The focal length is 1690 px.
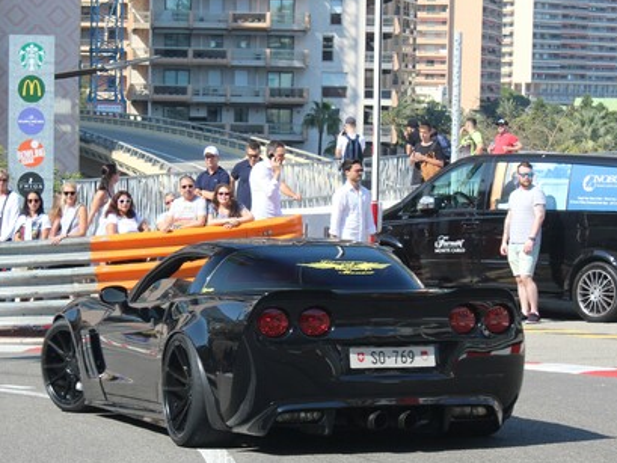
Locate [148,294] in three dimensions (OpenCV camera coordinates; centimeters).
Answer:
(-107, 42, 1125)

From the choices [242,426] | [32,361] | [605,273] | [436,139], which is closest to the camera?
[242,426]

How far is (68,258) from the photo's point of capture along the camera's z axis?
18.2 meters

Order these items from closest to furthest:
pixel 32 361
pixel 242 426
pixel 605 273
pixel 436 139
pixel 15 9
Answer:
pixel 242 426, pixel 32 361, pixel 605 273, pixel 436 139, pixel 15 9

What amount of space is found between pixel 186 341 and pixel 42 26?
28.2 meters

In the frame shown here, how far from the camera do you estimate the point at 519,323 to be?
10.1 meters

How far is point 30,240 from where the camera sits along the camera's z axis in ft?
59.9

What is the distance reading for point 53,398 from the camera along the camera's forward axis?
12023mm

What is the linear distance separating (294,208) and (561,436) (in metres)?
21.9

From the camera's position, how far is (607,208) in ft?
64.1

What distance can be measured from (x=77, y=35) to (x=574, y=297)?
19946mm

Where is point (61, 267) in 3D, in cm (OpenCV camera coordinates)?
(-271, 40, 1837)

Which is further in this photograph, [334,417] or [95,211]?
[95,211]

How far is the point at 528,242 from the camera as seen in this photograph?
1921cm

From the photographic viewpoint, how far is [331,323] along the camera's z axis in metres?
9.47

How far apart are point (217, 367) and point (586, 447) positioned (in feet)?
7.37

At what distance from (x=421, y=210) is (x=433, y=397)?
11.9 metres

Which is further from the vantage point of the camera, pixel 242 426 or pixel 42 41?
pixel 42 41

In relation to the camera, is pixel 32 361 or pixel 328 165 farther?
pixel 328 165

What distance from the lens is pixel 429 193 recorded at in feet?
70.7

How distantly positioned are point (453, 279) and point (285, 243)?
10.3 m

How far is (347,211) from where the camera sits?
1975cm

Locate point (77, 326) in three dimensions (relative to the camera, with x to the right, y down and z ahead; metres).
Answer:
(-1.61, 0.66, 11.73)
